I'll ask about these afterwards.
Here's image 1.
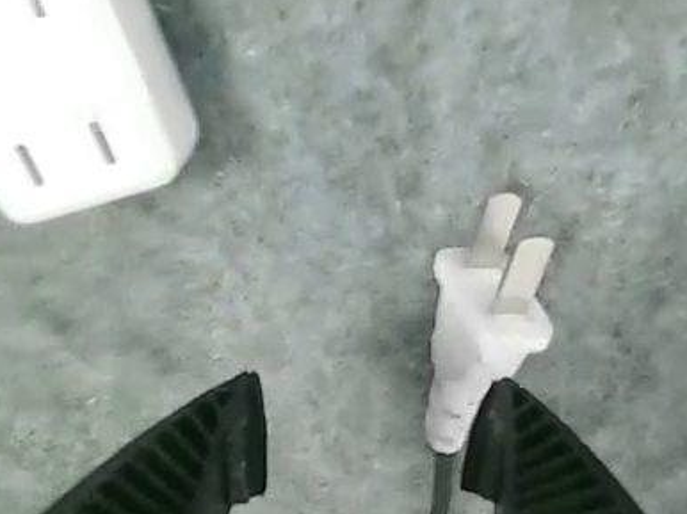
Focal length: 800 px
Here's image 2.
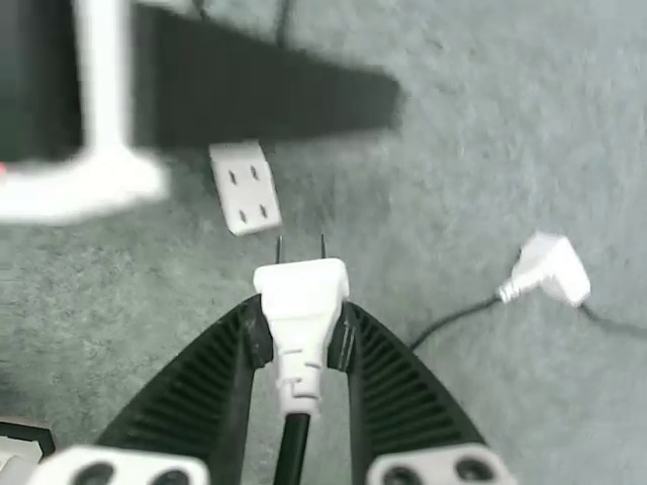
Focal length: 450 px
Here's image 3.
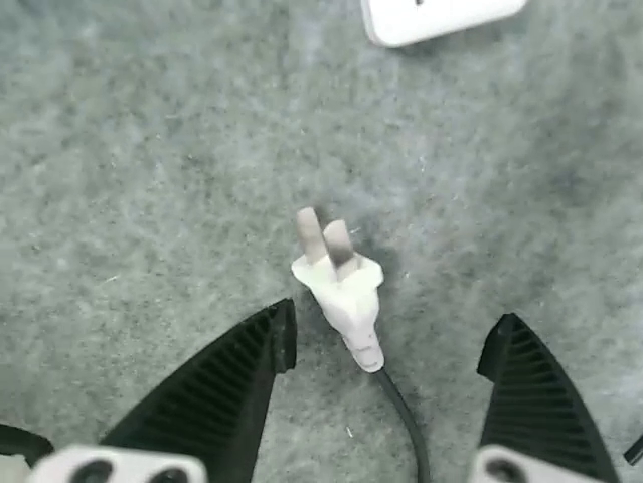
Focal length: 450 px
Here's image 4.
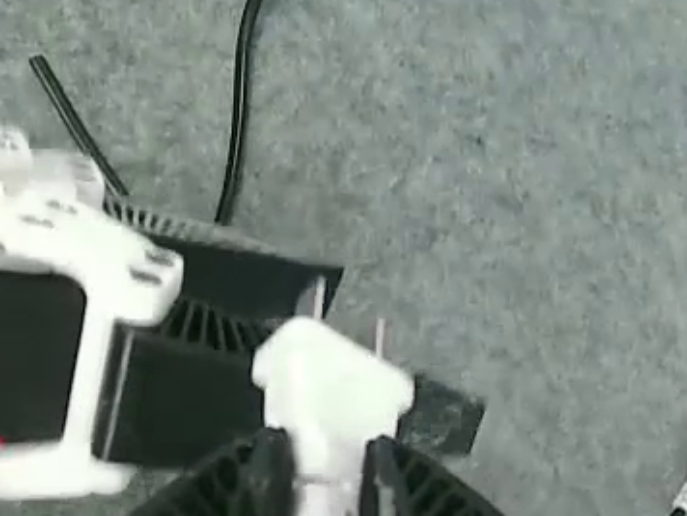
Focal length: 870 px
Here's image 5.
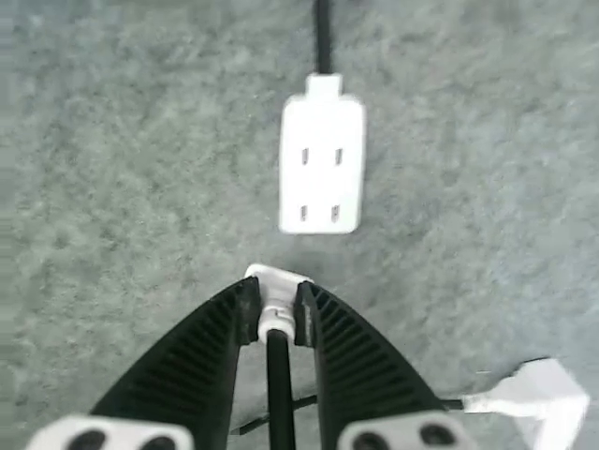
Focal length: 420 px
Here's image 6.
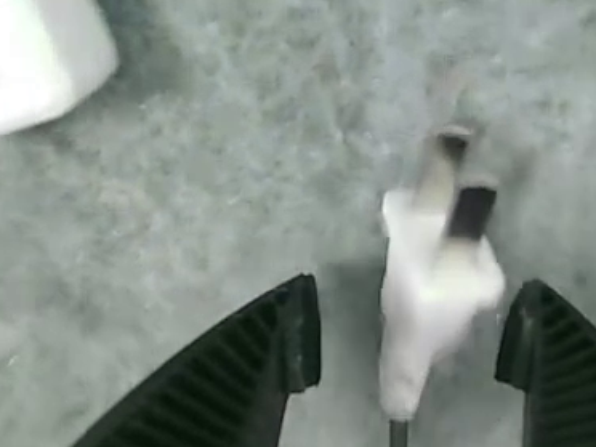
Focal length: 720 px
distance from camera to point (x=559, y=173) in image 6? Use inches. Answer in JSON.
{"estimate_in": 4.5}
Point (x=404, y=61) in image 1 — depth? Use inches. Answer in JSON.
{"estimate_in": 5.1}
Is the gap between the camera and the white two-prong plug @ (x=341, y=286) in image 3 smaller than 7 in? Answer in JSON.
{"estimate": true}
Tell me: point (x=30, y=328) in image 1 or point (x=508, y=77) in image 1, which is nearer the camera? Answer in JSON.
{"estimate": "point (x=508, y=77) in image 1"}
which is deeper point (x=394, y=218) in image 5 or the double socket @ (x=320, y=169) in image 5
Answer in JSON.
{"estimate": "point (x=394, y=218) in image 5"}
